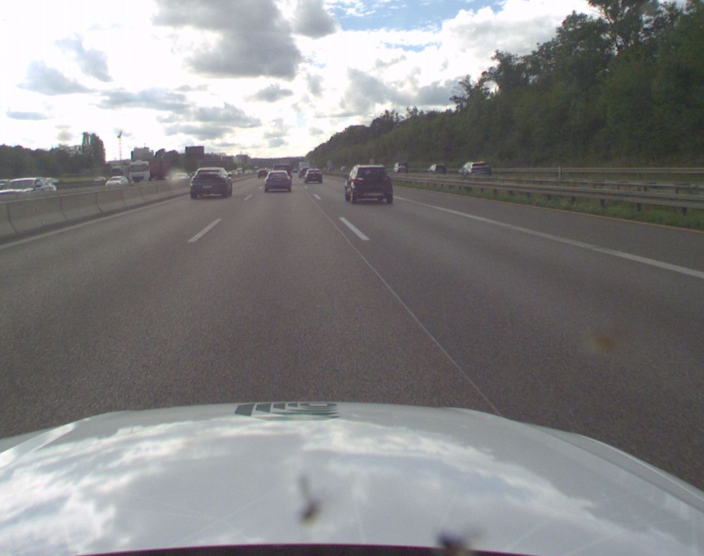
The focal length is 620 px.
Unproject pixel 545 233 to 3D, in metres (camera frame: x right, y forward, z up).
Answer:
(4.13, 14.34, 1.04)

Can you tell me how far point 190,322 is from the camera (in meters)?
6.21

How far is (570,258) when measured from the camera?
10.6 metres

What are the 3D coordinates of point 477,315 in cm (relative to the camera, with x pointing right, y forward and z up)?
(121, 667, -34)

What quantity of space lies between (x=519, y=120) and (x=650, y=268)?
64.5 metres

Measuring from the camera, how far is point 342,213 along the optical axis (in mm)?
20802

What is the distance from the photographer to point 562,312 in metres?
6.81

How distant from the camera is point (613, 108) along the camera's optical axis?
50.6 metres

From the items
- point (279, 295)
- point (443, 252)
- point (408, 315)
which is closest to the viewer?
point (408, 315)

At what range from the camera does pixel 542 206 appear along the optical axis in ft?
76.8

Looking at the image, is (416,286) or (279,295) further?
(416,286)

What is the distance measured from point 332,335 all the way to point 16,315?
11.3 feet

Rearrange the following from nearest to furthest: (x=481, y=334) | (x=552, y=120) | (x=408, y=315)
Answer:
(x=481, y=334)
(x=408, y=315)
(x=552, y=120)

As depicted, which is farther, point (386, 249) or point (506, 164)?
point (506, 164)

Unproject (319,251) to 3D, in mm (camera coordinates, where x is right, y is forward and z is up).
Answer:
(-666, 11496, 499)

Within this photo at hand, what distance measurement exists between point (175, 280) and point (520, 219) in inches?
468

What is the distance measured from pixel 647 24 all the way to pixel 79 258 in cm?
7252

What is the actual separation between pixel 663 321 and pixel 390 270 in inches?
147

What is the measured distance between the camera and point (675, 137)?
43.8 metres

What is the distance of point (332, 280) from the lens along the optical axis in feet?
28.0

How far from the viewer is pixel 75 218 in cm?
1855

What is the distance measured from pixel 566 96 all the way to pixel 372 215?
4978cm
